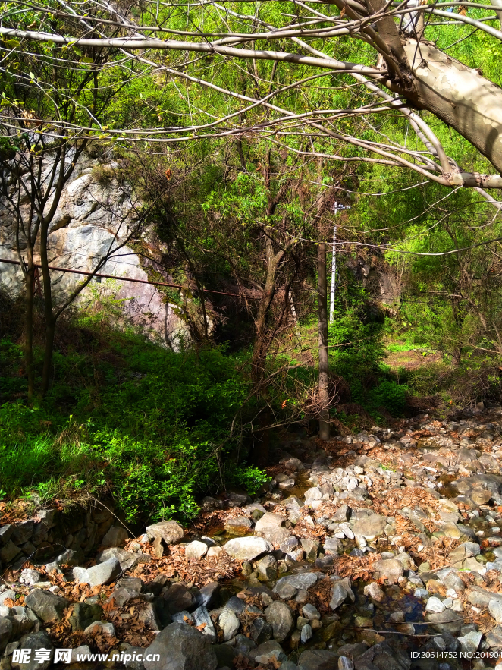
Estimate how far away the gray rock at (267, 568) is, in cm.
494.1
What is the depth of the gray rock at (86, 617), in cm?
393.0
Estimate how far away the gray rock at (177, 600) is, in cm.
431.6
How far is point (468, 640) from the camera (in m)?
3.920
